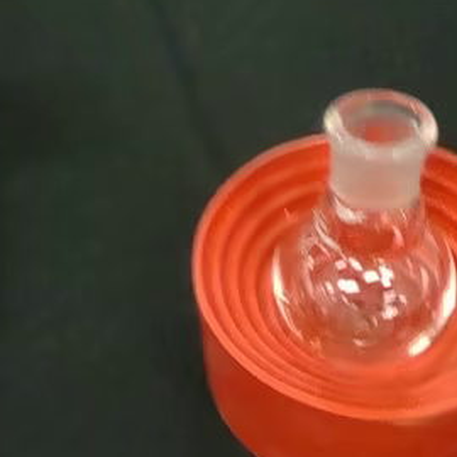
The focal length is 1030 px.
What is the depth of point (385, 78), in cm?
39.4
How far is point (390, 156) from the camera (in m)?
0.248
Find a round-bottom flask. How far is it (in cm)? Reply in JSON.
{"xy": [366, 239], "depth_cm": 27.1}
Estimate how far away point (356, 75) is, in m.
0.397
